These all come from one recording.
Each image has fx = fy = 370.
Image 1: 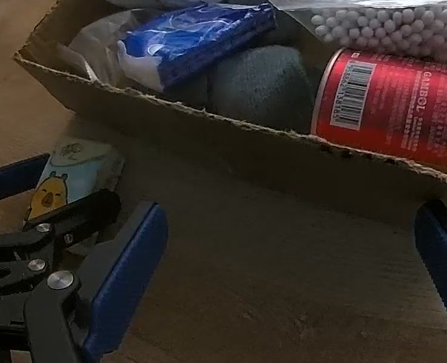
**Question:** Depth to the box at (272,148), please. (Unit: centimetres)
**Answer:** Maybe 12.3 cm.

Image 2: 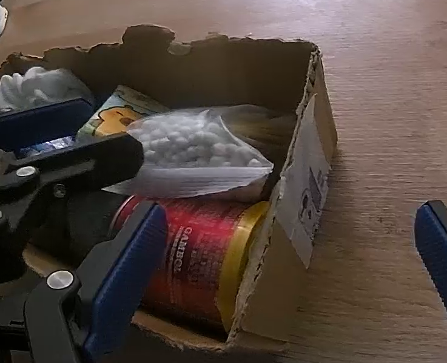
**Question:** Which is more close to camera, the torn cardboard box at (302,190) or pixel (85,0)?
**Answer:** Should be the torn cardboard box at (302,190).

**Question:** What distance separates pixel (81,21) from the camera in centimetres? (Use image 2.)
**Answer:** Pixel (81,21) sits about 38.5 cm away.

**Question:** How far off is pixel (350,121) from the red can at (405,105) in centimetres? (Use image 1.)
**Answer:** The distance is about 2.0 cm.

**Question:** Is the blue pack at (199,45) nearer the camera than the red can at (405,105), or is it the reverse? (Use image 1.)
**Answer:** The red can, I think.

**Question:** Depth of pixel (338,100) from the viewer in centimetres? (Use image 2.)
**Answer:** About 20.6 cm from the camera.

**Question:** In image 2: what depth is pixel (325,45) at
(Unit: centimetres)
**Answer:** 23.0 cm, roughly.

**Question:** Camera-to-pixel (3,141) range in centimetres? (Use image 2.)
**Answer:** 16.6 cm, roughly.

